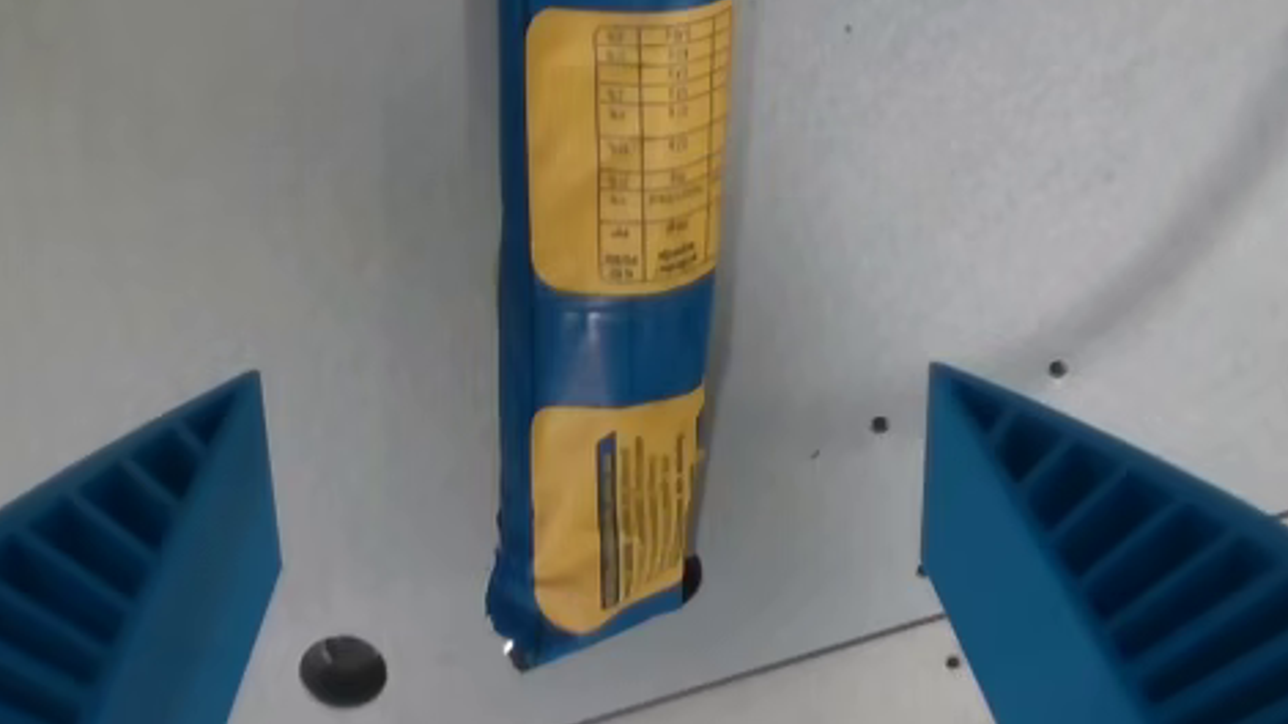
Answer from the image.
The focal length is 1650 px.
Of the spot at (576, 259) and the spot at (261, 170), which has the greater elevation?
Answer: the spot at (576, 259)
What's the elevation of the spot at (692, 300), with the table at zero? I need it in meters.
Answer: around 0.026 meters
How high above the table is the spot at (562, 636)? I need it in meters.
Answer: around 0.028 meters
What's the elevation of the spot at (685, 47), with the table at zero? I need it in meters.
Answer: around 0.031 meters
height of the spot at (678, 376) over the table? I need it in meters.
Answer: around 0.026 meters
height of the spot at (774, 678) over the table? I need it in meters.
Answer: around 0.000 meters
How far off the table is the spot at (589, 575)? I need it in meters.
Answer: around 0.028 meters
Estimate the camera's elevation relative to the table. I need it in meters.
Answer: around 0.290 meters
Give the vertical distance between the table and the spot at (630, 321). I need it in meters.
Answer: around 0.030 meters
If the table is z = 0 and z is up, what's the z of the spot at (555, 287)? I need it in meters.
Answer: around 0.029 meters
